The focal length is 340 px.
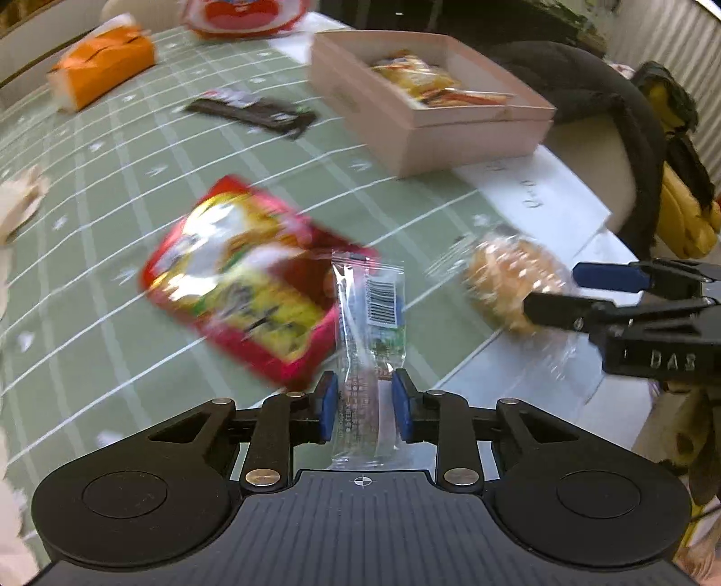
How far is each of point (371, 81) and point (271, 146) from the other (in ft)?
0.335

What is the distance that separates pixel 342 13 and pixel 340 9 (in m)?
0.071

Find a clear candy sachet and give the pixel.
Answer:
[372,315]

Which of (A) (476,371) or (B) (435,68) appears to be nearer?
(A) (476,371)

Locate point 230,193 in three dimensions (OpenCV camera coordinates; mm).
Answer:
(-88, -71, 208)

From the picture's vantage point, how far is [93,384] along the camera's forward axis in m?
0.148

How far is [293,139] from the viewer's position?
10.76 inches

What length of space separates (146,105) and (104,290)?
26.1cm

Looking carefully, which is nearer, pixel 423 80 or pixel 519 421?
pixel 519 421

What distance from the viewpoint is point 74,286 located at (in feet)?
0.570

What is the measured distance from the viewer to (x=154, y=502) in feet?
0.151

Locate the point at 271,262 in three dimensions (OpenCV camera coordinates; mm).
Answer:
(-51, -20, 187)

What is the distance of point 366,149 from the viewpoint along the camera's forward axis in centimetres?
27.8

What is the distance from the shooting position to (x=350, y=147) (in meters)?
0.277

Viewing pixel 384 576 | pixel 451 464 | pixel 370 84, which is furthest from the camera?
pixel 370 84

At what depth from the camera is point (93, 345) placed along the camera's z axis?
15.9 cm

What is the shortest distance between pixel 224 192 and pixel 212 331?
0.320 ft

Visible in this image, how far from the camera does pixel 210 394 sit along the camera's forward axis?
0.162 meters
